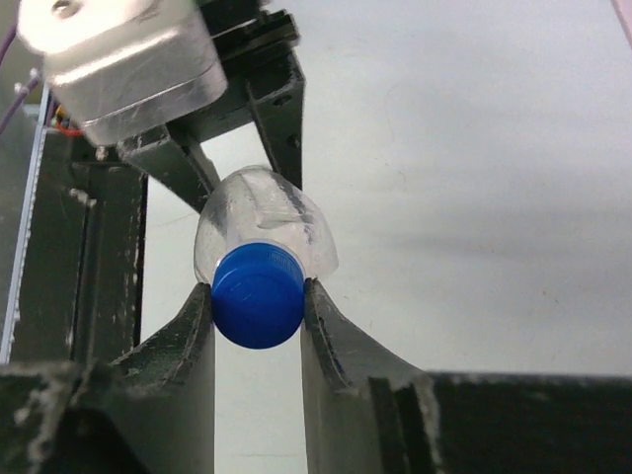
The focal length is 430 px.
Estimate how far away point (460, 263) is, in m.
0.492
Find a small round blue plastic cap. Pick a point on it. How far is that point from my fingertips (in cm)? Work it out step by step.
Where the fingertips would meet: pixel (260, 288), depth ≈ 14.9 cm
Small round blue plastic cap: pixel (260, 278), depth ≈ 12.3 cm
Ahead = object depth - fingertip depth = 12.3 - 14.9 = -2.6 cm
Right of the fingertips ≈ 0.0 cm
Down from the fingertips ≈ -0.6 cm
Total distance = sqrt(ahead^2 + right^2 + down^2) = sqrt((-2.6)^2 + 0.0^2 + (-0.6)^2) = 2.7 cm
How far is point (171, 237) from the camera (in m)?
0.473
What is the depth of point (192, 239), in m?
0.474
